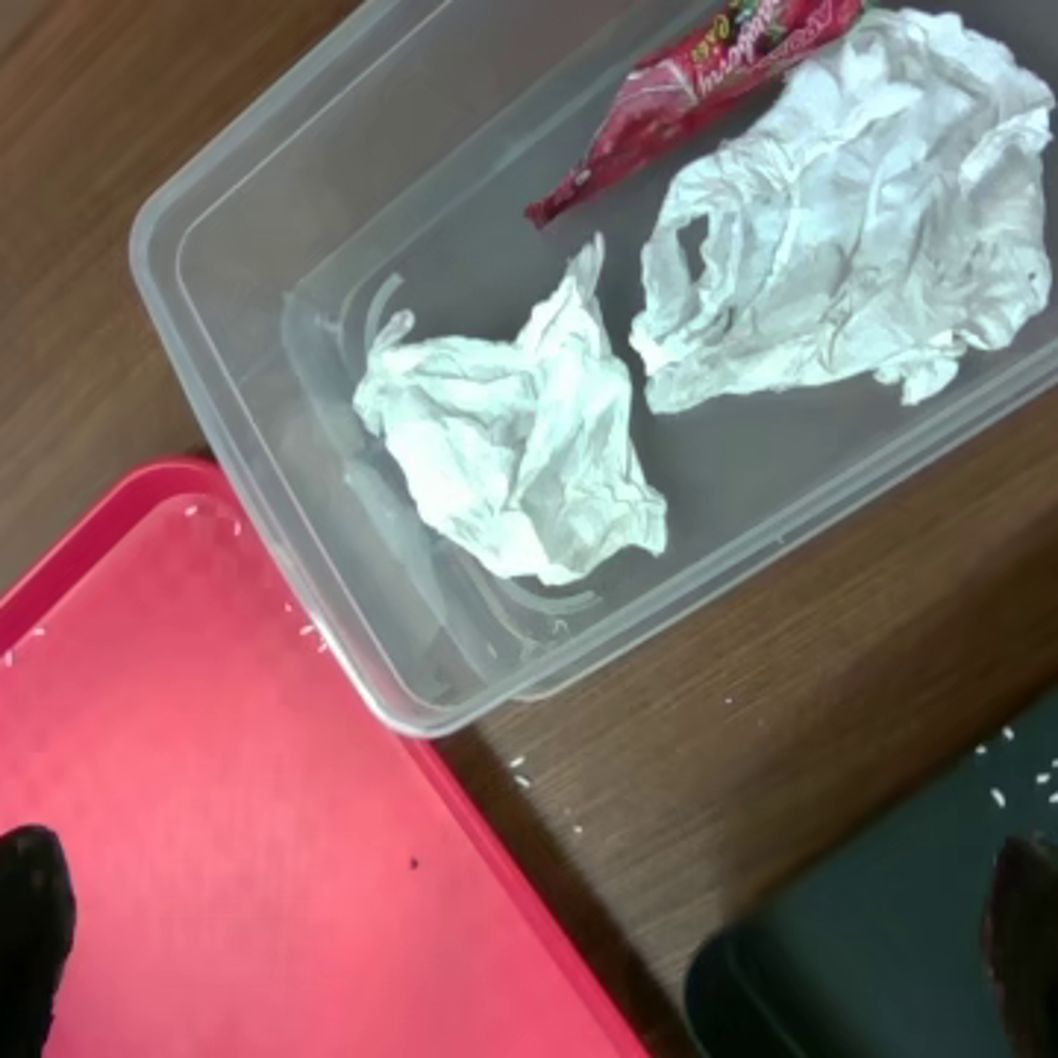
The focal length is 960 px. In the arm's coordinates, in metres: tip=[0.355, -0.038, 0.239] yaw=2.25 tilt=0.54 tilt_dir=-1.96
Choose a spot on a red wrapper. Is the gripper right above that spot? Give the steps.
Red wrapper: at (689, 83)
Going straight down, the gripper lands at: (729, 655)
Gap right in the image ≈ -0.010 m
Gap up in the image ≈ 0.191 m
Image right, in the arm's axes = (cos(yaw), sin(yaw)) = (cos(2.25), sin(2.25)) = (-0.628, 0.778)
Image up, in the arm's axes = (-sin(yaw), cos(yaw)) = (-0.778, -0.628)
Move = gap right × image right + gap up × image up = -0.010 × (-0.628, 0.778) + 0.191 × (-0.778, -0.628) = (-0.142, -0.128) m
Goal = tip + move = (0.355, -0.038) + (-0.142, -0.128) = (0.213, -0.166) m
Length of the move = √((-0.142)² + (-0.128)²) = 0.191 m
Lined up (within 0.02 m)? 0.191 ≥ 0.02, so no
